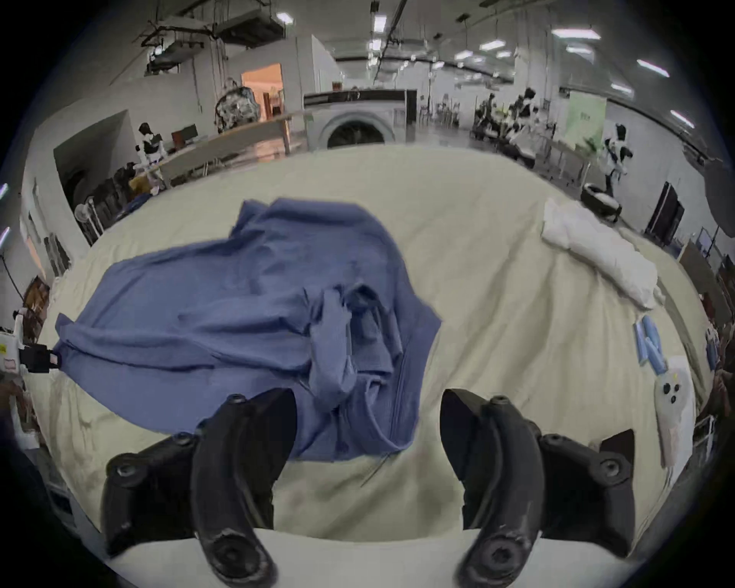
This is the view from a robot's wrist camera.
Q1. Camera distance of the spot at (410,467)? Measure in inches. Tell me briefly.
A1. I'd estimate 4.3 inches.

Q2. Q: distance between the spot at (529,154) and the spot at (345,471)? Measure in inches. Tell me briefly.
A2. Roughly 175.6 inches in a straight line.

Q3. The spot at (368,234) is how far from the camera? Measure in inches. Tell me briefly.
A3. 10.0 inches.

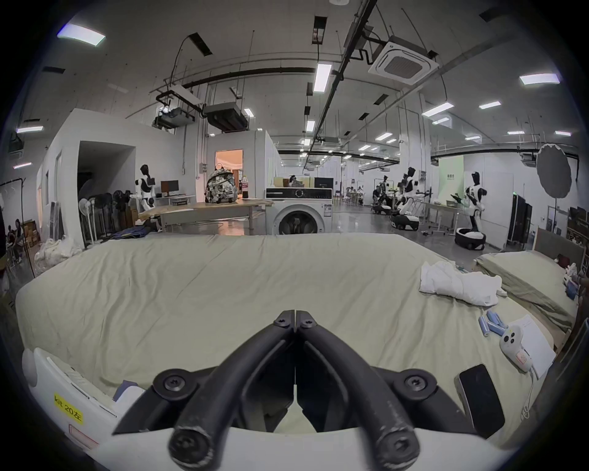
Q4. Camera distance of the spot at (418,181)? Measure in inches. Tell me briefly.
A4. I'd estimate 204.5 inches.

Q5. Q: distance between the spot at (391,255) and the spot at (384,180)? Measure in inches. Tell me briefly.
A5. Roughly 260.9 inches in a straight line.

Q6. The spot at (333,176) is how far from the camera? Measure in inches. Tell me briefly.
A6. 293.1 inches.

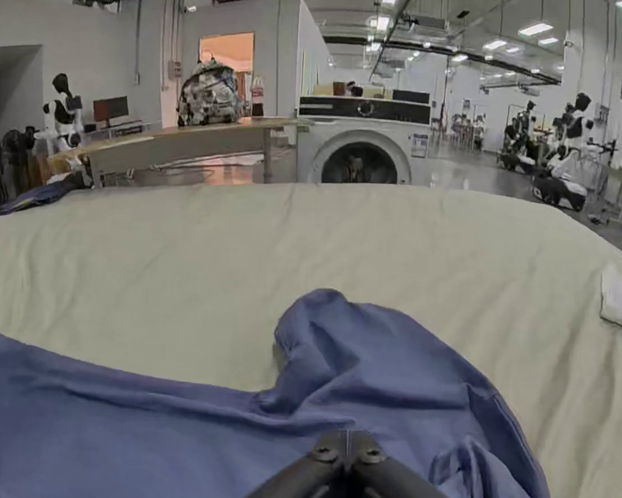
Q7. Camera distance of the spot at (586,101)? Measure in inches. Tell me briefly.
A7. I'd estimate 108.3 inches.

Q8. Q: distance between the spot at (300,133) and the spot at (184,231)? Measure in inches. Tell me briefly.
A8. Roughly 37.3 inches in a straight line.

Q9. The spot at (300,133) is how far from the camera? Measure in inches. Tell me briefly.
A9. 54.5 inches.

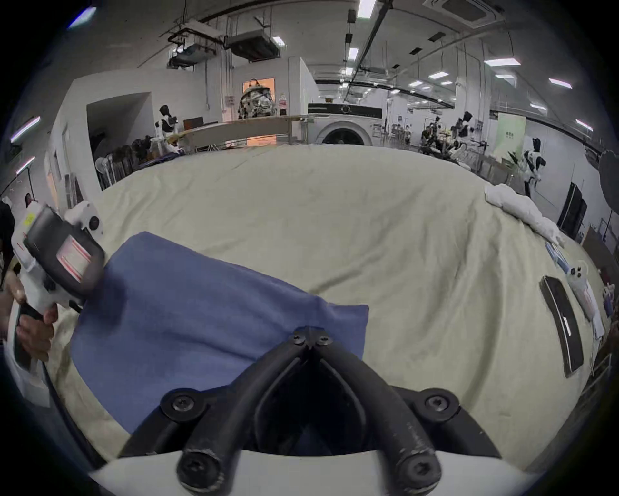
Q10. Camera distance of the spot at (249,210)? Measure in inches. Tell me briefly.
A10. I'd estimate 10.2 inches.

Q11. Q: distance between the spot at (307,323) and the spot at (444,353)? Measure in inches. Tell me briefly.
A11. Roughly 4.9 inches in a straight line.

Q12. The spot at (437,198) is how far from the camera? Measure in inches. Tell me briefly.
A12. 11.5 inches.

